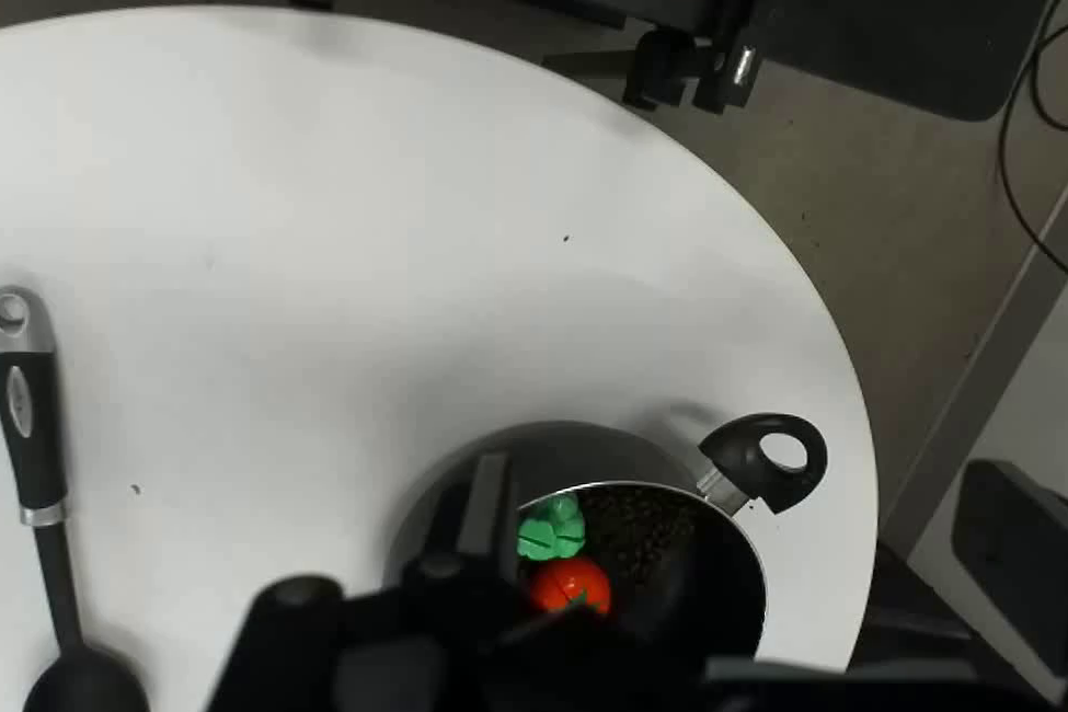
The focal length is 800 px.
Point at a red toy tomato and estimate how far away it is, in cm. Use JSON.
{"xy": [570, 578], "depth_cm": 56.1}
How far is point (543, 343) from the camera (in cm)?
51.7
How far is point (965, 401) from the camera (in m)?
1.77
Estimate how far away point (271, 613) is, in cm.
10.3
